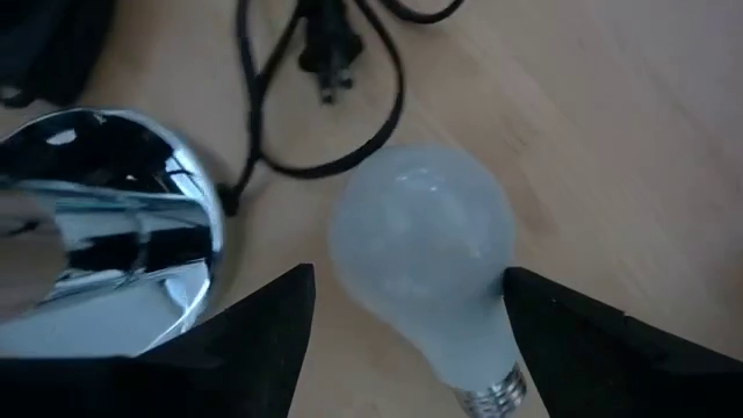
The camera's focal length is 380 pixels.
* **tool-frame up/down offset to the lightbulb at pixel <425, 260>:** up 0.005 m
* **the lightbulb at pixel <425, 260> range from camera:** 0.108 m
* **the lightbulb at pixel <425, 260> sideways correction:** right 0.004 m
